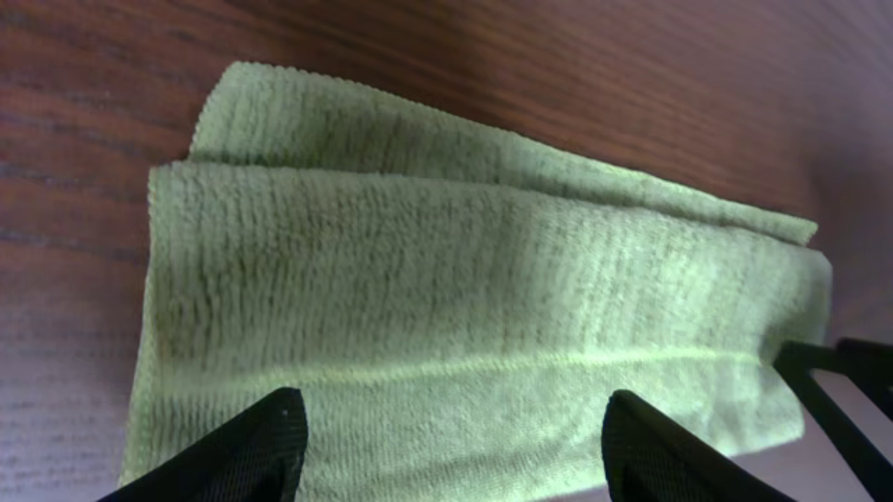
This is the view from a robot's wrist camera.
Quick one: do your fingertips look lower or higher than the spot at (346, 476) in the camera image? The fingertips are higher in the camera image.
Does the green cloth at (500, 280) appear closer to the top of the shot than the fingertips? Yes.
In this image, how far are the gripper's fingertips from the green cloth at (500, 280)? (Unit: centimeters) Distance from the fingertips to the green cloth: 5.9 centimeters.
